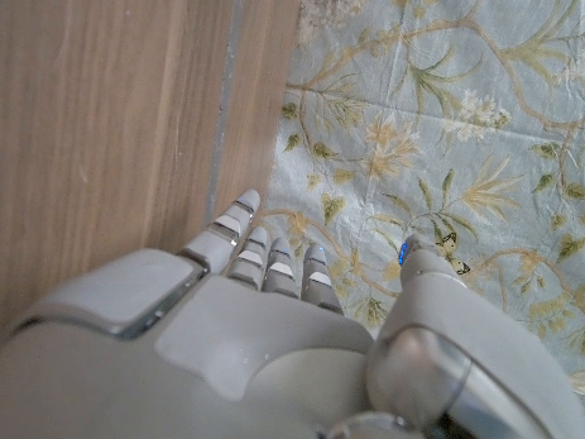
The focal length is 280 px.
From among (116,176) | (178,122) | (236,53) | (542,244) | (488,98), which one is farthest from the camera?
(542,244)

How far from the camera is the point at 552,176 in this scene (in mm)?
450

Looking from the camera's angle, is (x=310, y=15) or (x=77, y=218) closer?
(x=77, y=218)

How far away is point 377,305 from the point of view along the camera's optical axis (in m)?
0.526

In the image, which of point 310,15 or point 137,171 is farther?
point 310,15

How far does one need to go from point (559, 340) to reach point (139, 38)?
2.545 ft

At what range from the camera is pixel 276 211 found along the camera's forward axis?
52.5cm

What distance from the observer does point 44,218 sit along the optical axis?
0.349 feet

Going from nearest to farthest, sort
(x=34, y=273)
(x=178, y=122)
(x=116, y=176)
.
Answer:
(x=34, y=273)
(x=116, y=176)
(x=178, y=122)

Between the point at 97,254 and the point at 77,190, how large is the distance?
0.100 feet

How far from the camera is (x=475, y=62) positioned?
431 mm

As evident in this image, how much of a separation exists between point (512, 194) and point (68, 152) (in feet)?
1.923

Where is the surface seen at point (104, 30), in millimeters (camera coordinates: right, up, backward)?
(-74, 68, -117)

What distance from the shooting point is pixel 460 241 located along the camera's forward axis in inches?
19.63

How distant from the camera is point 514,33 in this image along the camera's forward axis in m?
0.414

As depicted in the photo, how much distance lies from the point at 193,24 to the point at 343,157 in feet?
1.156

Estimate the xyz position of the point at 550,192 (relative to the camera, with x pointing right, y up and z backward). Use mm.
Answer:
(442, 42, -457)

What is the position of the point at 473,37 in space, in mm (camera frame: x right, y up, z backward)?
(280, 259, -425)

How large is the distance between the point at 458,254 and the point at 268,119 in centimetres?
40.5

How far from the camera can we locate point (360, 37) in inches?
17.99

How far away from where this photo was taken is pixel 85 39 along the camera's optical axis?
4.32 inches

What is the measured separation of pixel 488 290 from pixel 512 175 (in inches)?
8.00

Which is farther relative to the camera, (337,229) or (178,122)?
(337,229)
